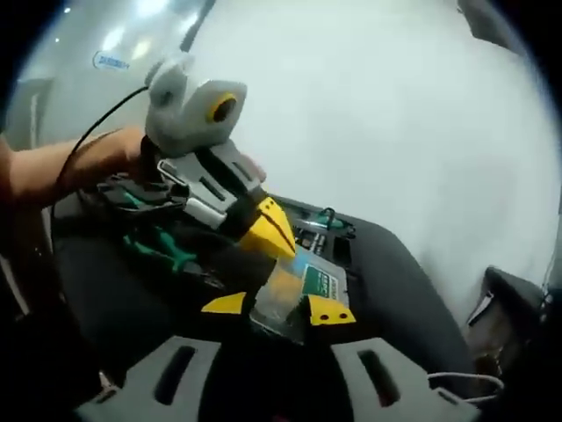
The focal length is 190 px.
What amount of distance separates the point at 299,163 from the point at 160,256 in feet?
1.950

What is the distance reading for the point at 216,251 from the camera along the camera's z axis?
0.636ft

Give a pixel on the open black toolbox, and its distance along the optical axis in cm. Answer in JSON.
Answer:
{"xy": [386, 264], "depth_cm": 26.8}

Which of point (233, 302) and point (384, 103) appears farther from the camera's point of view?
point (384, 103)

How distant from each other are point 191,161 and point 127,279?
11.5 centimetres

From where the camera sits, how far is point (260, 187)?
17.0 cm

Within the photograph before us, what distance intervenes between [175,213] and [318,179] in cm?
51.9

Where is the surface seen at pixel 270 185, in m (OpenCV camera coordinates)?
(-0.035, -0.093, 0.726)

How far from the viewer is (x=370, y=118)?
0.547 meters

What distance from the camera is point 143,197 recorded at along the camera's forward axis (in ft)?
0.896

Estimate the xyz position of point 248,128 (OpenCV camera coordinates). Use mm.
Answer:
(-127, -333, 707)

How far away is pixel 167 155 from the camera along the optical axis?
0.120 meters

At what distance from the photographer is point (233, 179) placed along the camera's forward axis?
0.162 meters

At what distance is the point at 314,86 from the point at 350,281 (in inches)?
26.78

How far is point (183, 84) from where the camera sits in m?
0.092

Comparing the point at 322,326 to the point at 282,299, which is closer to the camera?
the point at 322,326

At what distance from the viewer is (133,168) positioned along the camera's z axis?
148mm
